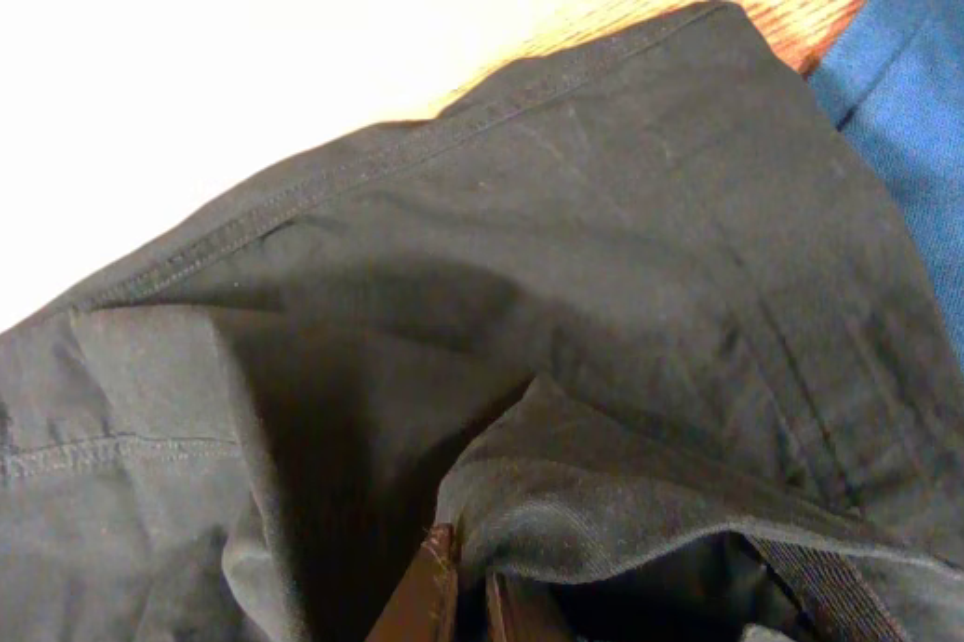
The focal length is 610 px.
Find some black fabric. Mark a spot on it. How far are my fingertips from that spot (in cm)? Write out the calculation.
Where the fingertips would meet: pixel (480, 554), depth ≈ 9.5 cm
Black fabric: pixel (618, 239), depth ≈ 20.4 cm
Ahead = object depth − fingertip depth = 20.4 − 9.5 = 10.9 cm
Right of the fingertips ≈ 4.6 cm
Down from the fingertips ≈ -6.7 cm
Straight-line distance = √(ahead² + right² + down²) = √(10.9² + 4.6² + (-6.7)²) = 13.6 cm
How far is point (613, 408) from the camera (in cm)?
20.5
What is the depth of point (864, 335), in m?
0.190
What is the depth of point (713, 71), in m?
0.198
